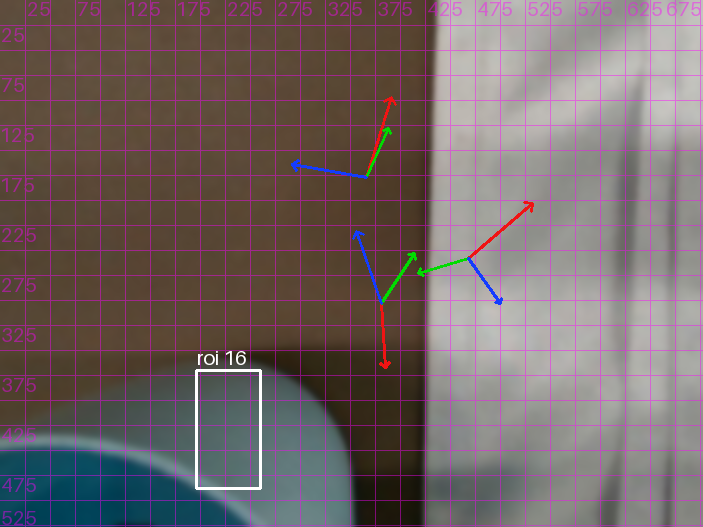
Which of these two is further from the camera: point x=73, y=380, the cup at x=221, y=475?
The more distant is point x=73, y=380.
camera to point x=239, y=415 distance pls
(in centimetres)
It's 15.2 centimetres away.
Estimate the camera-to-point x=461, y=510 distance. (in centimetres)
Around 19.3 centimetres.
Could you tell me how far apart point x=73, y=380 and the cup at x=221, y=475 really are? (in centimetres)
I get 9.1 centimetres.
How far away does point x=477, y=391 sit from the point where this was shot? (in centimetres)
The depth is 18.9 centimetres.
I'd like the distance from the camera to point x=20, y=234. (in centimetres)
Estimated at 19.9 centimetres.
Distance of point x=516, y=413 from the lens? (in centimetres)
About 18.9 centimetres.
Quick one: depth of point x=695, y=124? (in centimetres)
It's about 17.5 centimetres away.
